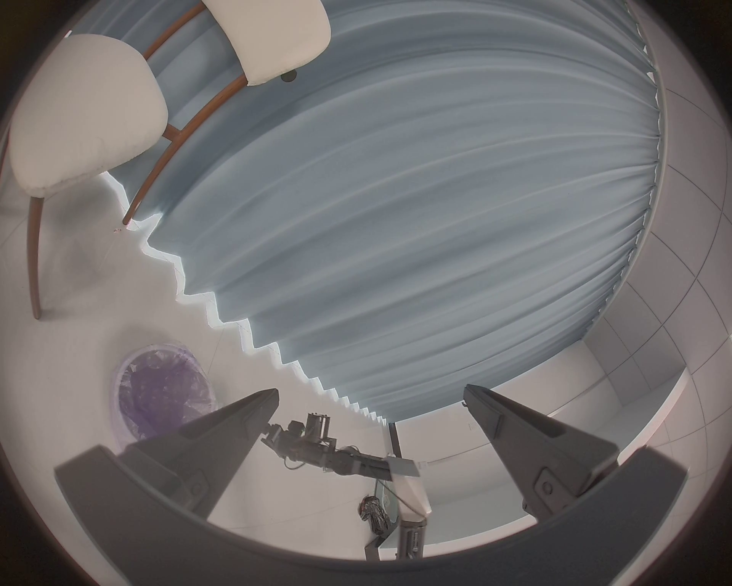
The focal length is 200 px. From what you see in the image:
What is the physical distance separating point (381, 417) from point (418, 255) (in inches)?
79.13

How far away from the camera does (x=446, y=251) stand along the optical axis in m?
0.670

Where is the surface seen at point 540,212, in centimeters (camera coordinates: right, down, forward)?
(69.7, -32.5, 58.9)

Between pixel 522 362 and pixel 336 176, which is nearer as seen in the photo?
pixel 336 176

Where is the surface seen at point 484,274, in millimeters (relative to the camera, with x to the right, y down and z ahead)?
(519, -84, 782)

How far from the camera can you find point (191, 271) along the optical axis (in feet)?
1.779

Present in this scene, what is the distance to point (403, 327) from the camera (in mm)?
846

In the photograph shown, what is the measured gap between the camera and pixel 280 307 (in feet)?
2.585

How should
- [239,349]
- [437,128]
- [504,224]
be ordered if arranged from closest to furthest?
1. [437,128]
2. [504,224]
3. [239,349]

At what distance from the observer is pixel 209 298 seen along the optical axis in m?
0.668

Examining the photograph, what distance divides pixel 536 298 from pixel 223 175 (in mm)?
1468

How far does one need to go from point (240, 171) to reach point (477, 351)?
1.504 metres

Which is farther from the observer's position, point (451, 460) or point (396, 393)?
point (451, 460)

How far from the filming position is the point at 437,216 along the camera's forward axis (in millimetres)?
523

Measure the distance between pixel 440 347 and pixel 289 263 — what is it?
0.918m

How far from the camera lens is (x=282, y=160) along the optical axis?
1.351ft

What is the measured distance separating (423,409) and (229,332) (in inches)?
84.22

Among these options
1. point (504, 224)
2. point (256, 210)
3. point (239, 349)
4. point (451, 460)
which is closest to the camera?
point (256, 210)

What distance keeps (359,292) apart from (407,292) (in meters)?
0.173

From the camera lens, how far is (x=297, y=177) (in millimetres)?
465

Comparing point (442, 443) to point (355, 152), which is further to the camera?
point (442, 443)

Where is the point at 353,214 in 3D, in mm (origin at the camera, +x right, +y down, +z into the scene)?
(-36, -237, 564)

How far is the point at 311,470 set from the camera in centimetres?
78.1
